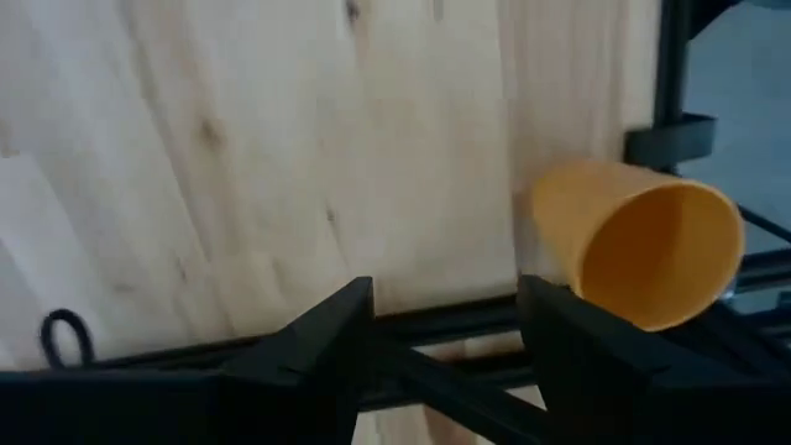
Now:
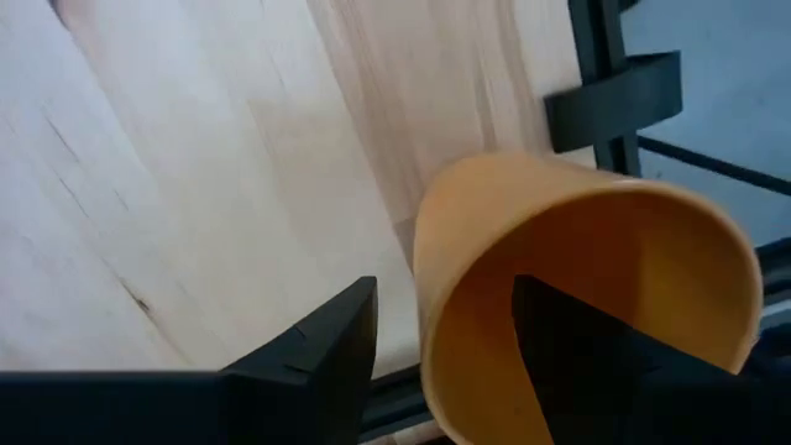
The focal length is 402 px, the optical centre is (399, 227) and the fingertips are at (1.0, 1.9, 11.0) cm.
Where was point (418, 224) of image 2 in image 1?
[535, 196]
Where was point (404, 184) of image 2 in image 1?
[524, 170]
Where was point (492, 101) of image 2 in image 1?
[594, 129]
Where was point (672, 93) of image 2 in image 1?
[707, 143]
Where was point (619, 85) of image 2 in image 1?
[675, 132]
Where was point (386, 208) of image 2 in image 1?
[508, 182]
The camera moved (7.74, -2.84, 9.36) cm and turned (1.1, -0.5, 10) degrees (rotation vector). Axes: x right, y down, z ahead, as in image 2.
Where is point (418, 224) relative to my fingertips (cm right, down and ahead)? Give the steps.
Same point in image 1: (535, 196)
Lens distortion: small
Corrected for the turn = (535, 196) rotated by (-1.1, 0.5, -10) degrees = (532, 180)
Disparity in x = 532 - 418 = 114 px
Pixels from centre = 532 - 399 = 133 px
Depth = (focal length × move right - pixels from centre × move ahead) / disparity = (402 × 7.74 - 133 × 9.36) / 114 = (3111.48 - 1244.88) / 114 = 1866.6 / 114 = 16.4 cm
Right of the camera = (x - centre x) × depth / focal length = (418 - 399) × 16.4 / 402 = 0.8 cm
Down from the camera = (y - centre y) × depth / focal length = (224 - 227) × 16.4 / 402 = -0.1 cm
Offset = (right, down, depth) - fingertips = (0.8, -0.1, 16.4) - (1.0, 1.9, 11.0) = (-0.2, -2.0, 5.4) cm
Would the fingertips close on that exact spot? no
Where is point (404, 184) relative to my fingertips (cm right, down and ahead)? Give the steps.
Same point in image 1: (524, 170)
Lens distortion: small
Corrected for the turn = (524, 170) rotated by (-1.1, 0.5, -10) degrees = (516, 157)
Disparity in x = 516 - 404 = 112 px
Pixels from centre = 516 - 399 = 117 px
Depth = (focal length × move right - pixels from centre × move ahead) / disparity = (402 × 7.74 - 117 × 9.36) / 112 = (3111.48 - 1095.12) / 112 = 2016.36 / 112 = 18.0 cm
Right of the camera = (x - centre x) × depth / focal length = (404 - 399) × 18.0 / 402 = 0.2 cm
Down from the camera = (y - centre y) × depth / focal length = (184 - 227) × 18.0 / 402 = -1.9 cm
Offset = (right, down, depth) - fingertips = (0.2, -1.9, 18.0) - (1.0, 1.9, 11.0) = (-0.8, -3.8, 7.0) cm
Would the fingertips close on that exact spot? no
